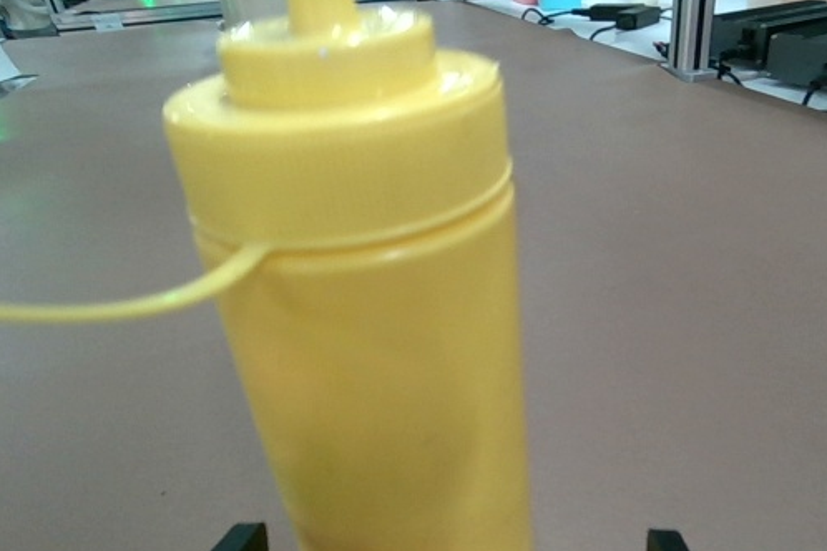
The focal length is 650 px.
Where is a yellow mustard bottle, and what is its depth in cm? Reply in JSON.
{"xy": [344, 150], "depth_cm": 9.4}
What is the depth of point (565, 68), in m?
0.918
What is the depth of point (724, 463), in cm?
25.0
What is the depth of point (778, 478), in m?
0.242
